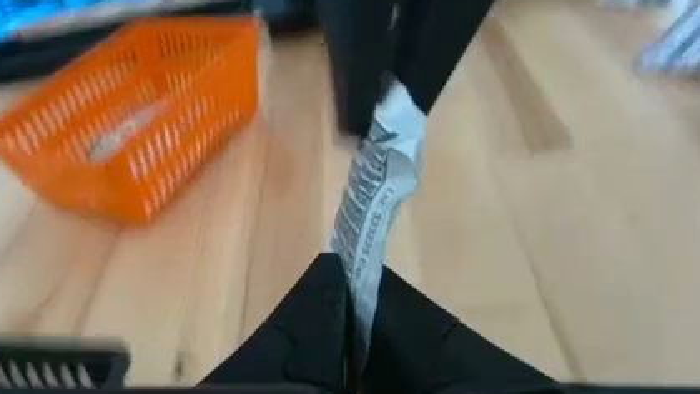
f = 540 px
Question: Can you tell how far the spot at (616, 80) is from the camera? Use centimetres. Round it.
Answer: The spot at (616, 80) sits about 33 centimetres away.

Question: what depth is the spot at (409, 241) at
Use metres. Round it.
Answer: Estimated at 0.26 metres.

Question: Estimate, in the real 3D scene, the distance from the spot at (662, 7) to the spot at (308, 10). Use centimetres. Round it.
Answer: Straight line: 26 centimetres.

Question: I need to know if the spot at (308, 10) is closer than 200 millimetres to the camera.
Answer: No.

